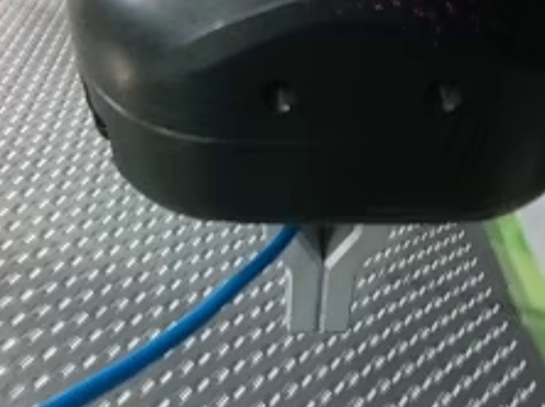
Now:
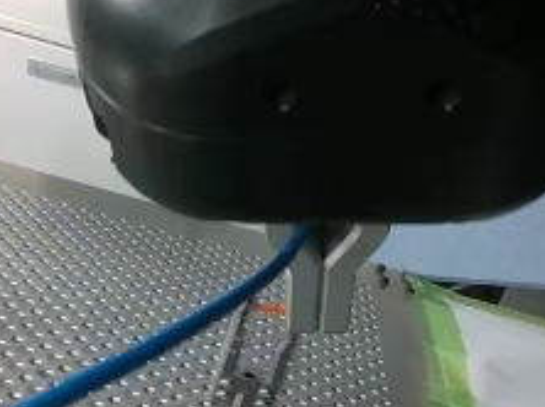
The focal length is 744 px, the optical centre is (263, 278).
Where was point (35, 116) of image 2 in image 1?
out of view
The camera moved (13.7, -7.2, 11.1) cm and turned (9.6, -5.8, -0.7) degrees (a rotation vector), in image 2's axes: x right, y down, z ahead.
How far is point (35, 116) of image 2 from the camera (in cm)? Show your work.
Same point in image 1: out of view, so can't triangulate
Depth ≈ 122.2 cm
